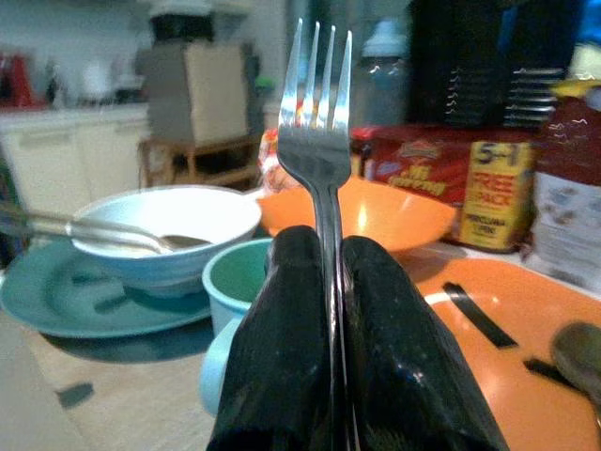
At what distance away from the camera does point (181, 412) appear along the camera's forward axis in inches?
8.99

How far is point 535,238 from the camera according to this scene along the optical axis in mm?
356

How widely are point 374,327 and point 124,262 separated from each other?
0.841 ft

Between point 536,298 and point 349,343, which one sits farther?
point 536,298

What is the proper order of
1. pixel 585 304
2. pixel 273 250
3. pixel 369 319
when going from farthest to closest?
pixel 585 304, pixel 273 250, pixel 369 319

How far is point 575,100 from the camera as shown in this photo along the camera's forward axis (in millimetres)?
340

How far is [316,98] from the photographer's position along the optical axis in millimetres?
141

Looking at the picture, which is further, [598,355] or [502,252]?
[502,252]

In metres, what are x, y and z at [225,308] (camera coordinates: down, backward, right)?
(0.047, -0.206, -0.040)

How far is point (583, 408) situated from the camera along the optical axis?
0.220m

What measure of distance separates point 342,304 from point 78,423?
0.745 feet

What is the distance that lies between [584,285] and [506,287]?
0.218 feet

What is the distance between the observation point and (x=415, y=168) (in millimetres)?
435

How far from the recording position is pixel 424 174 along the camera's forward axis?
1.405 feet

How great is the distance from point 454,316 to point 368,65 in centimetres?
41.0

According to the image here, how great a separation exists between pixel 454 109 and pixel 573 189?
0.276 metres

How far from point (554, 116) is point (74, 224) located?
44.6 cm

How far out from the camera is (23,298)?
312 millimetres

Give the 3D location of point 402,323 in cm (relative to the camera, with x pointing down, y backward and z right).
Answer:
(1.6, -6.1, 1.6)

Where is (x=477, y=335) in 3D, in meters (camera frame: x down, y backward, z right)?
(0.085, -0.282, 0.132)

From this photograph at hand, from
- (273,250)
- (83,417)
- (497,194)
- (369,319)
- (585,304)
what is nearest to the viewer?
(369,319)

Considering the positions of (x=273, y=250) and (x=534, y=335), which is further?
(x=534, y=335)

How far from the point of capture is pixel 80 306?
322 mm
